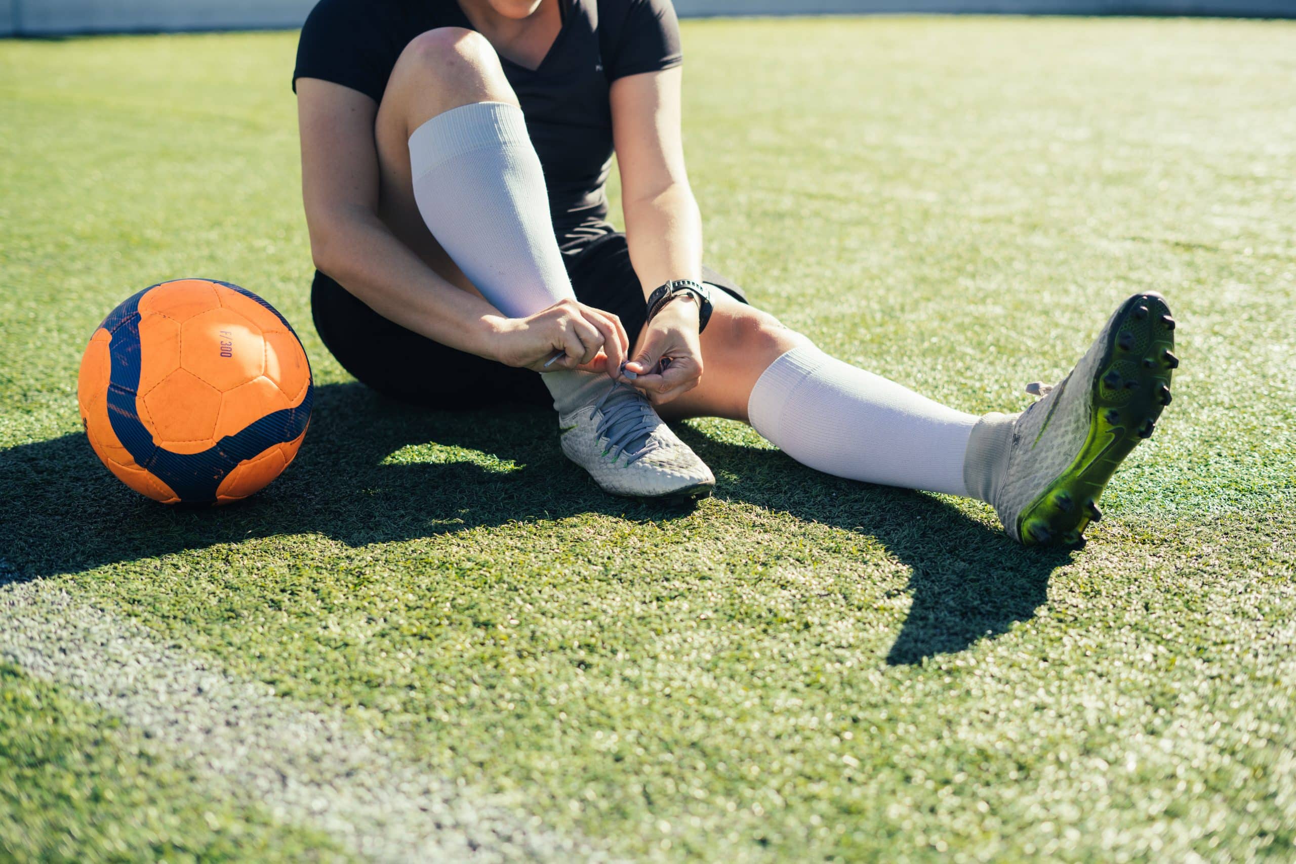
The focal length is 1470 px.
Measured in 3D, the distance from the black shorts at column 459, row 370 to the orange soccer ball at column 196, row 393 is 0.3m.
The width of the soccer cleat at column 1077, row 429 is 0.1m.
Looking through the camera, the black shorts at column 459, row 370 is about 1.7m away.
